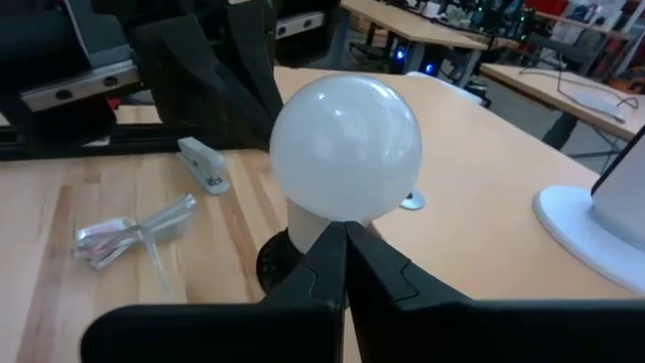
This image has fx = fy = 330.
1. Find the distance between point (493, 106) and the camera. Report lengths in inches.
approx. 130.5 in
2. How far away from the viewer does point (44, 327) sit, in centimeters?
approx. 30.1 cm
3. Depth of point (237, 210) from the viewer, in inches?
approx. 18.8 in
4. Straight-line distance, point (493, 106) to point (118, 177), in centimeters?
approx. 357.3 cm
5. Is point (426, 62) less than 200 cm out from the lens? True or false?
false
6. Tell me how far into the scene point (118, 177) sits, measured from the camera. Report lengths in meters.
approx. 0.482 m
